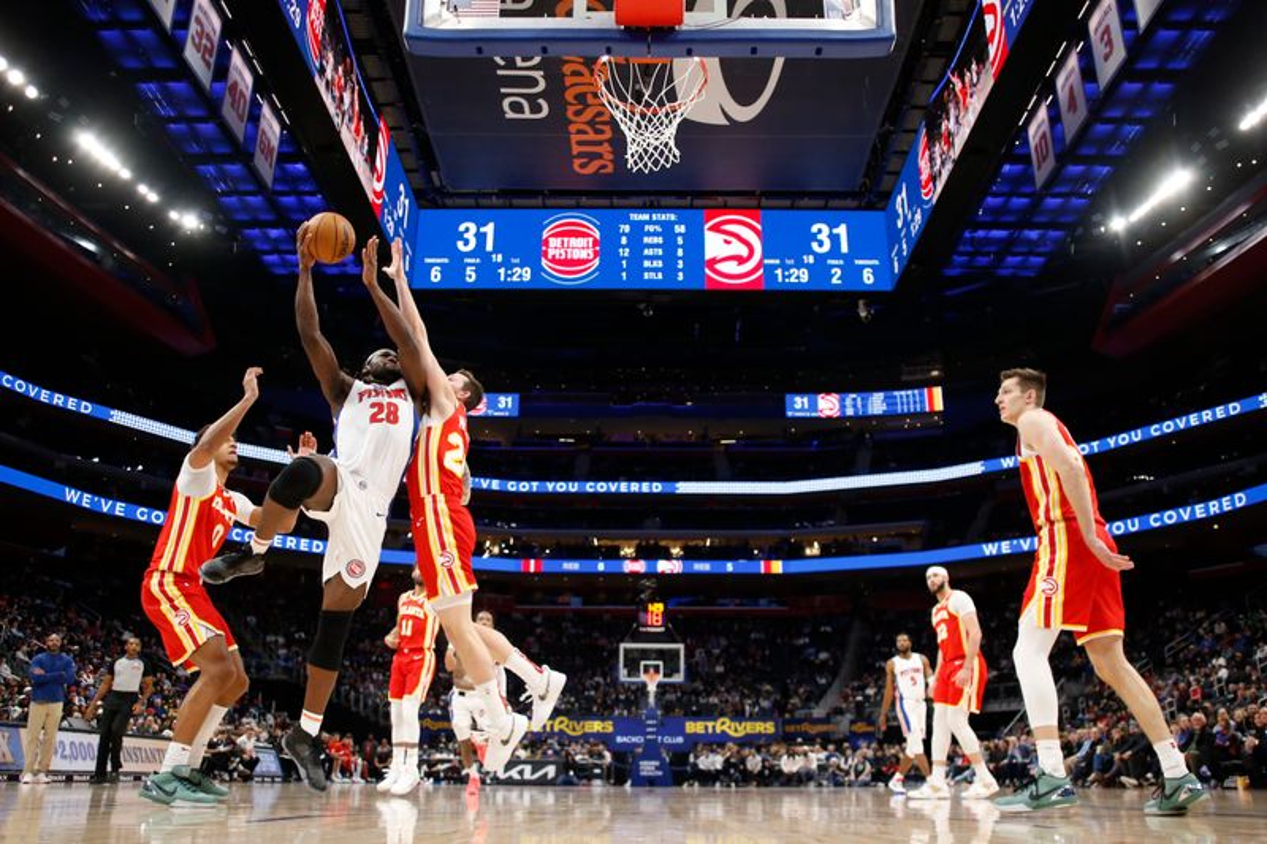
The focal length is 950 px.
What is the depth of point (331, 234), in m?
4.543
